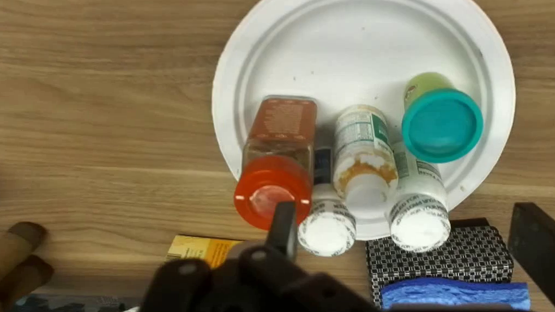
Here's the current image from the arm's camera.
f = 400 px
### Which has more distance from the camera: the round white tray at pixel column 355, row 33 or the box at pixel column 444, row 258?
the box

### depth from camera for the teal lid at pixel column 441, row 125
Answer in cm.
25.3 cm

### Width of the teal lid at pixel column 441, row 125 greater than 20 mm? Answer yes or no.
yes

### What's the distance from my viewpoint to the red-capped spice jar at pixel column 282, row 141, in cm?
24.8 cm

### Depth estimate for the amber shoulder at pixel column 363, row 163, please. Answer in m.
0.247 m

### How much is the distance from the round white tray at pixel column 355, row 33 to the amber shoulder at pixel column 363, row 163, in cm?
9.7 cm

